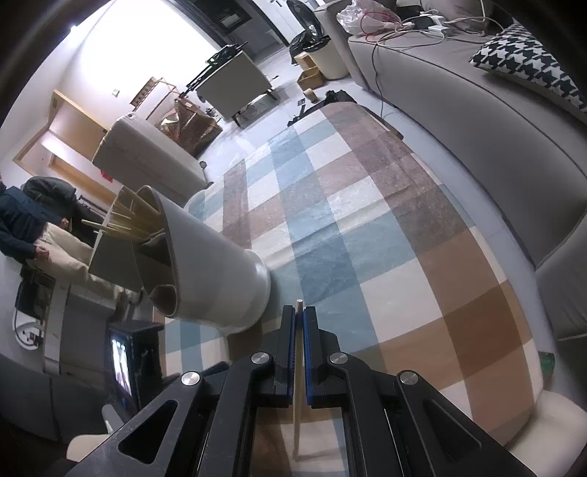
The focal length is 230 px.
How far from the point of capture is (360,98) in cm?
88.7

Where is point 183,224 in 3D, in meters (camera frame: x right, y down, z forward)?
(-0.101, -0.027, 0.178)

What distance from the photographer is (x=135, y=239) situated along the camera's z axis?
0.712 ft

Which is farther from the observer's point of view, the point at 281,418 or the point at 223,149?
the point at 223,149

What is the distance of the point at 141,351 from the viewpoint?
0.117 meters

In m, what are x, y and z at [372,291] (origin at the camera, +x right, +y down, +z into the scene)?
(0.071, 0.036, 0.212)

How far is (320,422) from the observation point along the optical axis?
0.180 metres

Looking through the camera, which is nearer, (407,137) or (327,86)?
(407,137)

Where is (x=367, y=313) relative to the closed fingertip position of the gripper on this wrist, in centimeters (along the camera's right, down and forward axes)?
(6.4, 2.0, 7.6)

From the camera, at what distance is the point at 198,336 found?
1.047 feet

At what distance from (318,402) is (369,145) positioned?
317mm

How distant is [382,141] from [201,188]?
1166mm

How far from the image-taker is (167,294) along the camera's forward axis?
216 millimetres

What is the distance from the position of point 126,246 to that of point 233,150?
92.1 cm

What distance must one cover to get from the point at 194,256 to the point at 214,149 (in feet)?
5.685

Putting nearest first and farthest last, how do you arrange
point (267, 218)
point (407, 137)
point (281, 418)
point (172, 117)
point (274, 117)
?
point (281, 418) → point (267, 218) → point (407, 137) → point (274, 117) → point (172, 117)

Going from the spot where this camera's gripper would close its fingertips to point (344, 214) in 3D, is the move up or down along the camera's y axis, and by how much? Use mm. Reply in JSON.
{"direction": "up", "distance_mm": 85}

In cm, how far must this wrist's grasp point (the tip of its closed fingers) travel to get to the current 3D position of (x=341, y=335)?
10.0

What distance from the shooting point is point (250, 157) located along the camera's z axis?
1.459ft

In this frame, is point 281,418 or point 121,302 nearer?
point 281,418

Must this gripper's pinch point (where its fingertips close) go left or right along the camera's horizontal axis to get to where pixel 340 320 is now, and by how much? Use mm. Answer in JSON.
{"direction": "right", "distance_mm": 40}

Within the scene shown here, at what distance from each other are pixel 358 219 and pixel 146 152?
1156 mm

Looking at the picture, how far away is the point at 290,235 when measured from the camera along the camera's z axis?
0.974 ft

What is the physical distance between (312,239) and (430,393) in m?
0.232

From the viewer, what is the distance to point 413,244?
0.206 metres

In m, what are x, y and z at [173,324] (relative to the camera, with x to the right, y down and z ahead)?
(-0.239, 0.133, 0.367)

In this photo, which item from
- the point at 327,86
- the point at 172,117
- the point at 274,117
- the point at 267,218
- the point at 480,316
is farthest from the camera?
the point at 172,117
